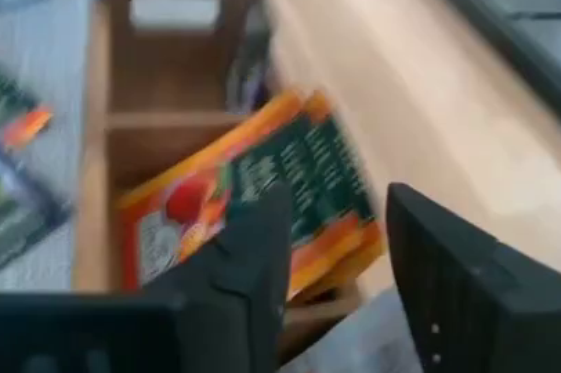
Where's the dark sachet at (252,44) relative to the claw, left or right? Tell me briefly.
I'd say left.
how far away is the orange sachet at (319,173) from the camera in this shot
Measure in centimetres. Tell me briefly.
The camera is 13.8 centimetres from the orange sachet at (319,173).
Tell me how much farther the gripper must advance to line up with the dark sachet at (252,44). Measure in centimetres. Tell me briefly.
I'd say 10.0 centimetres.
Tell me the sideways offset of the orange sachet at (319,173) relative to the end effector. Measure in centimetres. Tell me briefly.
Something like 0.2 centimetres to the left.
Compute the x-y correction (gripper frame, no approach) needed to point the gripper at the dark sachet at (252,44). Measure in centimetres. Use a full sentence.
The gripper should go 2.7 centimetres to the left and 2.5 centimetres up.
